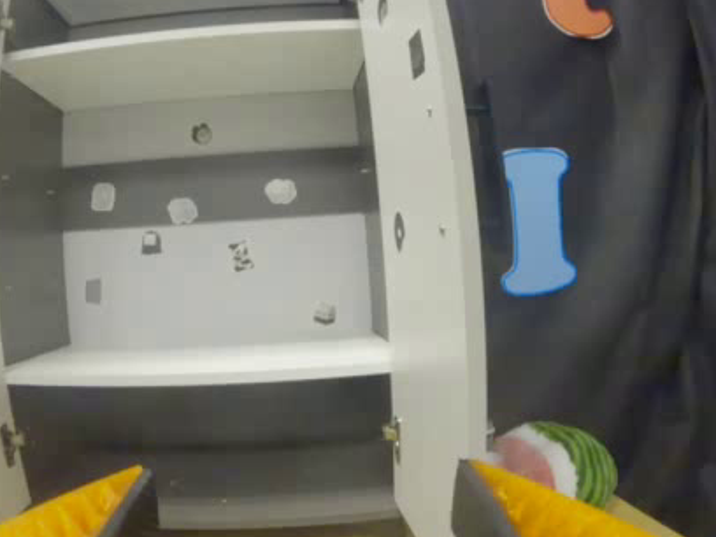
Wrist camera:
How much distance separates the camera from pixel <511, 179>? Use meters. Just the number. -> 1.032
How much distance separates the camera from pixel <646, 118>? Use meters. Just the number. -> 1.028
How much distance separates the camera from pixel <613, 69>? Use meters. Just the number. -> 1.049
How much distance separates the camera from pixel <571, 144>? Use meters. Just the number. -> 1.040
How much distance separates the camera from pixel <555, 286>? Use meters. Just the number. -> 1.058
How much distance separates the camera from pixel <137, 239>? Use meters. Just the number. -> 0.842
